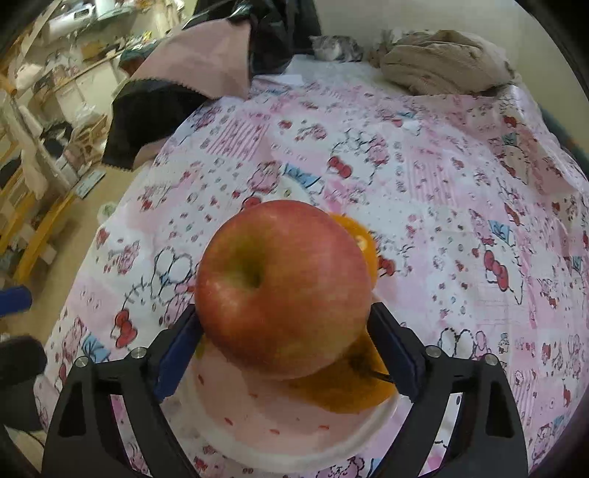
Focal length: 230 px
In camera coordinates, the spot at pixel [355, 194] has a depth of 0.291 meters.
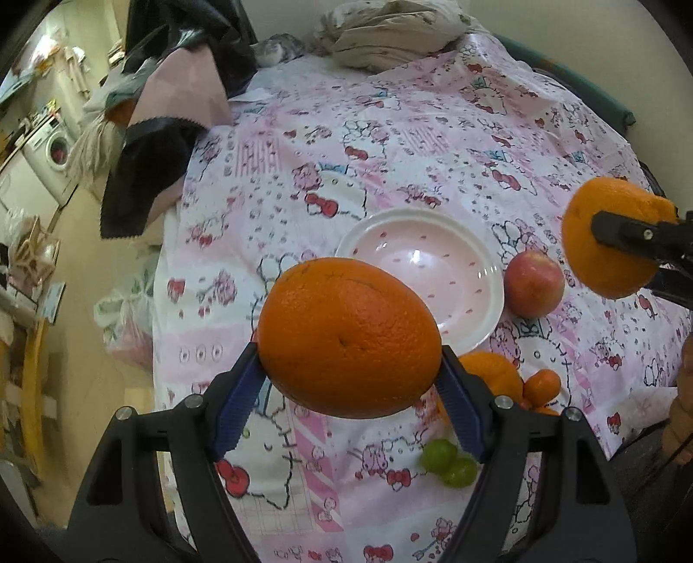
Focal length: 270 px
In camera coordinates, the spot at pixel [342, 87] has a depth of 0.649 meters.
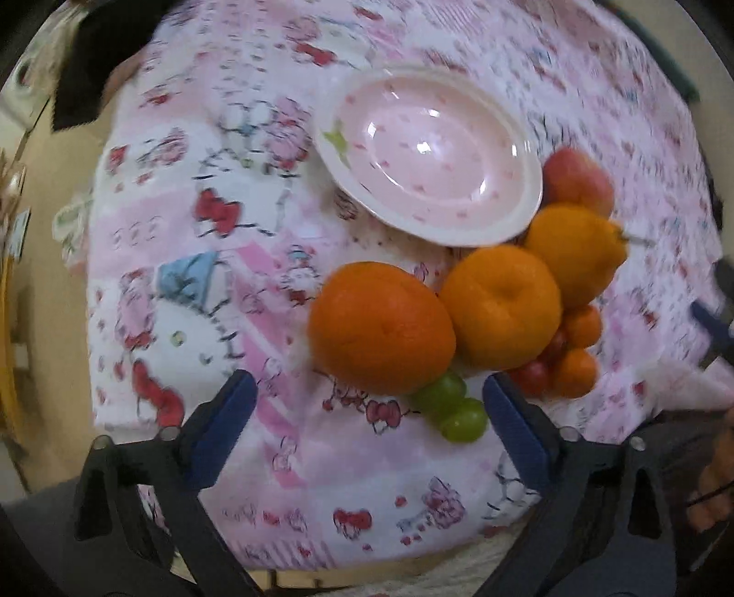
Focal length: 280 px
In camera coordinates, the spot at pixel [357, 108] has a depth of 0.208 meters.
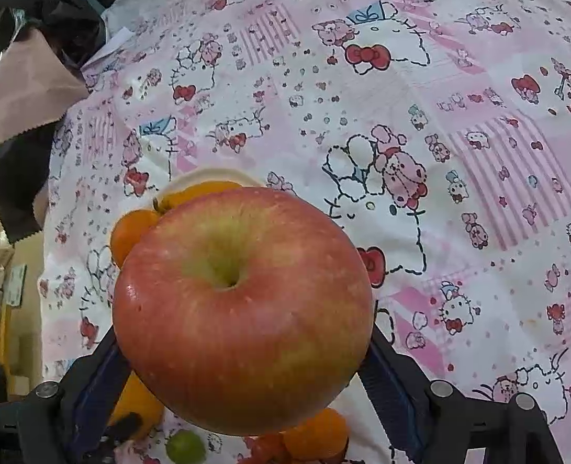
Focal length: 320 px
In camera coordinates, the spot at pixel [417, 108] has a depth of 0.258 meters.
